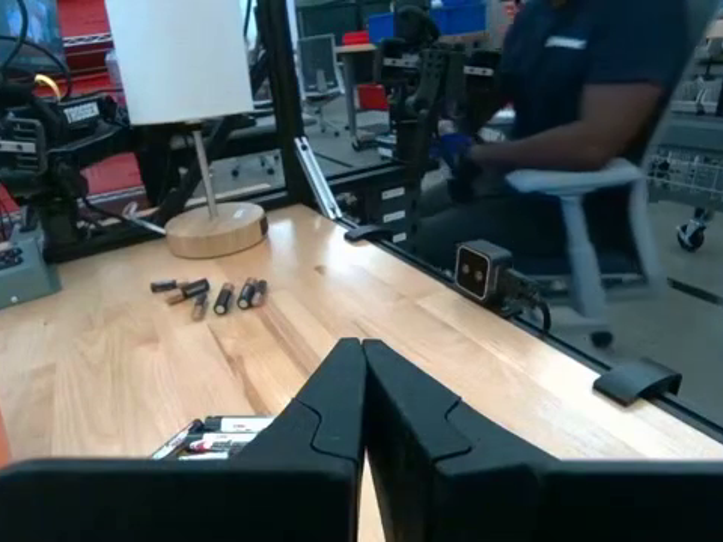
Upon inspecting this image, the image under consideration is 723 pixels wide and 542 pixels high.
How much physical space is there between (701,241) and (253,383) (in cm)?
243.5

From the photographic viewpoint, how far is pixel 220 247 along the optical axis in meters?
0.64

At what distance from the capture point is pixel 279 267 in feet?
1.97

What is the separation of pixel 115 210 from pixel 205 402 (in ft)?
1.67

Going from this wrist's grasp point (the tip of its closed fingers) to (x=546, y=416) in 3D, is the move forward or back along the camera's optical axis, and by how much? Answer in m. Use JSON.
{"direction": "forward", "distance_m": 0.230}

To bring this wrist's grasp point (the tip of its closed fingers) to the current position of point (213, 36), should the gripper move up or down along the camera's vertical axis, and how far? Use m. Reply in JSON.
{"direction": "up", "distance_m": 0.300}

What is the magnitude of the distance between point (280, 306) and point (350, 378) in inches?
17.21

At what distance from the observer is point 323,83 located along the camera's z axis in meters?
4.90

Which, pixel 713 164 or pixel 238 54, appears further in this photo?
pixel 713 164

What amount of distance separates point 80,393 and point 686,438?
1.467 feet

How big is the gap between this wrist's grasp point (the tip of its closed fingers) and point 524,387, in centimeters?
29.1

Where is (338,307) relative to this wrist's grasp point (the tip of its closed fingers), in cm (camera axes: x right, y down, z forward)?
(-2.7, 1.7, 38.7)

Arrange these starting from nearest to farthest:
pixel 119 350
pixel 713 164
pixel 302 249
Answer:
pixel 119 350
pixel 302 249
pixel 713 164

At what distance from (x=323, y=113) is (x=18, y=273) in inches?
177.13

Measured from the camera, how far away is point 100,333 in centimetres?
48.5

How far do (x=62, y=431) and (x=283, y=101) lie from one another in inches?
22.67

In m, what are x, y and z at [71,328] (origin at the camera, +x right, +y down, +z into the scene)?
(-0.311, 0.062, 0.497)

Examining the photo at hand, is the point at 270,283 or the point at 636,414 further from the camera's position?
the point at 270,283

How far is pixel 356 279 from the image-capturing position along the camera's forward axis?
55.2 centimetres

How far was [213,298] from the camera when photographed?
0.54m

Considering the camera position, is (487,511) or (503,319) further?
(503,319)

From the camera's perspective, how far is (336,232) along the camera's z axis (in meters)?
0.69

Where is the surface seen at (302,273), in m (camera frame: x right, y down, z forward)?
(-0.072, 0.003, 0.576)

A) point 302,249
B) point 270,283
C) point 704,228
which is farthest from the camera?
point 704,228

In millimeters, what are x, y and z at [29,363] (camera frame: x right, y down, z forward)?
(-320, 89, 442)

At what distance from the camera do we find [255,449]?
0.194 feet

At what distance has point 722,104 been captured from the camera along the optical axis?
190.7 centimetres
